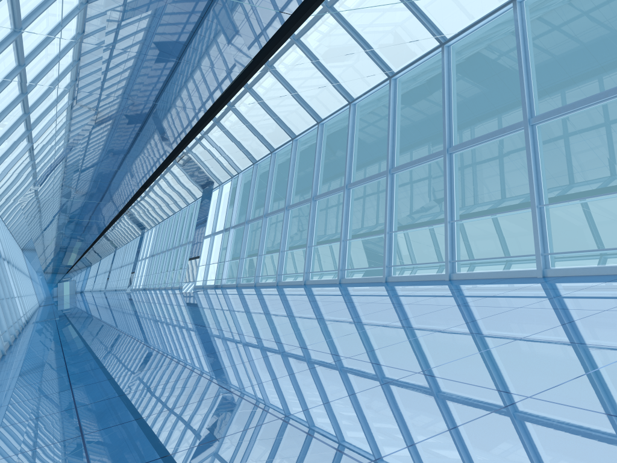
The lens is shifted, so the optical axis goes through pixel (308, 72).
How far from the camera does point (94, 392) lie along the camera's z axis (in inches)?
181

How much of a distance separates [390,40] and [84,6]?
16.3ft

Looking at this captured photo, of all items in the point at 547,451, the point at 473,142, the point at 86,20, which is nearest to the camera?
the point at 547,451

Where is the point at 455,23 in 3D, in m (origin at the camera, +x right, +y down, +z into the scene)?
(2.69, -0.90, 9.32)

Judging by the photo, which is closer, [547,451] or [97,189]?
[547,451]

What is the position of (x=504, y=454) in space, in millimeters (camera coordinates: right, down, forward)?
(789, 1539, 2058)

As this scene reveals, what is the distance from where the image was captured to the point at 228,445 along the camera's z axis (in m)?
2.69

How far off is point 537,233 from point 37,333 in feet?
40.2

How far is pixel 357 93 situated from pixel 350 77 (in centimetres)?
221

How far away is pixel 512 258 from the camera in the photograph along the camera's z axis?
4550 centimetres

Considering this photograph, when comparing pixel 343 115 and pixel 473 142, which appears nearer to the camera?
pixel 473 142

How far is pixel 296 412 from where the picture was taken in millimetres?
3035

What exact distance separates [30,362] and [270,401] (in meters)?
5.88

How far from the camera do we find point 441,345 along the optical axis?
4.12 meters

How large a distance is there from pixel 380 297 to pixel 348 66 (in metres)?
4.02

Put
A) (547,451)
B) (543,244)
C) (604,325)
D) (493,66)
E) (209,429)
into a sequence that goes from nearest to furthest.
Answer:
(547,451), (209,429), (604,325), (543,244), (493,66)

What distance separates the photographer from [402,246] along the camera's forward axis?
3955 centimetres

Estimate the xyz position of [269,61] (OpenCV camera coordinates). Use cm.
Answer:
(-58, -17, 752)

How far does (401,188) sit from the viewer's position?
4214cm

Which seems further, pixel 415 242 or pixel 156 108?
pixel 415 242

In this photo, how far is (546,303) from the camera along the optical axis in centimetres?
513

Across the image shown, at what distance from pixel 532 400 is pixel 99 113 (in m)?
8.71

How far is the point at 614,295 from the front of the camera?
496 centimetres
